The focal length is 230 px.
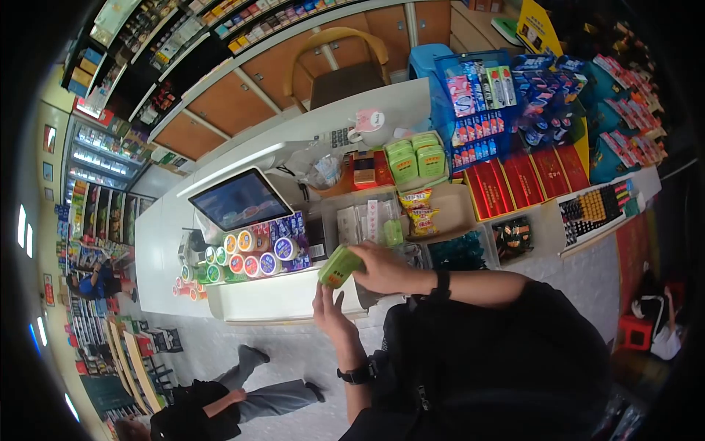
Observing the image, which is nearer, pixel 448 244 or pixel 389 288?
pixel 389 288

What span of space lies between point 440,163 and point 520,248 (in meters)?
0.46

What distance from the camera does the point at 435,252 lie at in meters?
0.67

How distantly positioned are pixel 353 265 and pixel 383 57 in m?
1.01

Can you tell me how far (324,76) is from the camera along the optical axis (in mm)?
1407

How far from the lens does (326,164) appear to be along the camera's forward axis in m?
0.49

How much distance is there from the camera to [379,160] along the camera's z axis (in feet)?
1.86

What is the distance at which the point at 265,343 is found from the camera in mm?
1579

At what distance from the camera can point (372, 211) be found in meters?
0.61

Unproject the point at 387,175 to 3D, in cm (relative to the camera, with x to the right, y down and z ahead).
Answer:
(6.6, -12.0, 56.6)

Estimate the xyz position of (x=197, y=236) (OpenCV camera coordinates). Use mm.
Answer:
(-626, 51, 695)

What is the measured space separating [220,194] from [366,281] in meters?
0.39

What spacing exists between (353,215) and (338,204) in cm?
5.2

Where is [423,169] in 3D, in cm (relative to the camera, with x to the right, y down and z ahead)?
(14.6, -12.3, 50.3)

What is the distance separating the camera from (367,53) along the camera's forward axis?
3.813ft

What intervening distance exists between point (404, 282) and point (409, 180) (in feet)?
0.89

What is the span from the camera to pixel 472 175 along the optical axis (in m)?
0.51

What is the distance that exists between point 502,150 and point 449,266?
1.298ft

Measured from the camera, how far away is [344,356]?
357mm
